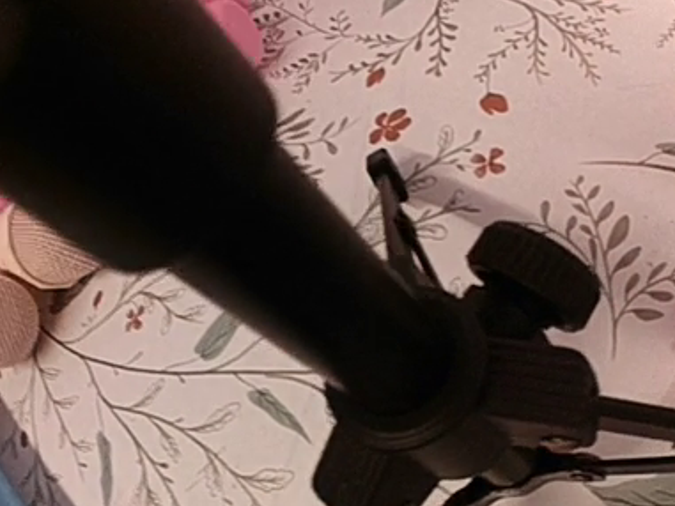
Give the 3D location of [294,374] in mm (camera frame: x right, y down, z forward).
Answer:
(-13, 37, 181)

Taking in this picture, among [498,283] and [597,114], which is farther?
[597,114]

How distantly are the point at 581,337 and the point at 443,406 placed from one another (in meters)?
0.09

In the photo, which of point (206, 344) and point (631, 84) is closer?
point (631, 84)

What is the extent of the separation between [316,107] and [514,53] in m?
0.08

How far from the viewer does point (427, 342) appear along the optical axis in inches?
2.78

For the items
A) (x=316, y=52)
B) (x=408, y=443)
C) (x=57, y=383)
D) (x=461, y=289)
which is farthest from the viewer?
(x=316, y=52)

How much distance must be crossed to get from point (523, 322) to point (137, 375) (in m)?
0.17

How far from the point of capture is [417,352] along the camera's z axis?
0.228 feet

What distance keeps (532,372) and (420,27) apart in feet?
0.65

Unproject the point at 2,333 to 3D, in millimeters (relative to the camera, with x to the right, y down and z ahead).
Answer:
(-147, 32, 236)

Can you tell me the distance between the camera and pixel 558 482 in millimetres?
127

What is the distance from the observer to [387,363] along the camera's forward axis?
0.07m

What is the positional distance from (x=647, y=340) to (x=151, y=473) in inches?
6.31

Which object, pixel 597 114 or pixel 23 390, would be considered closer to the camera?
pixel 597 114

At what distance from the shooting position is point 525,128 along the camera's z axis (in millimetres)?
187

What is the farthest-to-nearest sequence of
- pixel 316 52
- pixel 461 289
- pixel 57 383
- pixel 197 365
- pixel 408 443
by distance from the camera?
pixel 316 52 > pixel 57 383 > pixel 197 365 > pixel 461 289 > pixel 408 443

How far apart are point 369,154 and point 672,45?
0.370 ft

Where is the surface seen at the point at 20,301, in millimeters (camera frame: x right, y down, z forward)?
(-142, 19, 245)

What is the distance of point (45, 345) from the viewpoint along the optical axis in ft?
0.85

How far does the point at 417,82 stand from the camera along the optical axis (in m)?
0.22

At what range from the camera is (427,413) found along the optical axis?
72mm

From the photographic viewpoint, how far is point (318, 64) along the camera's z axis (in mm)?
260
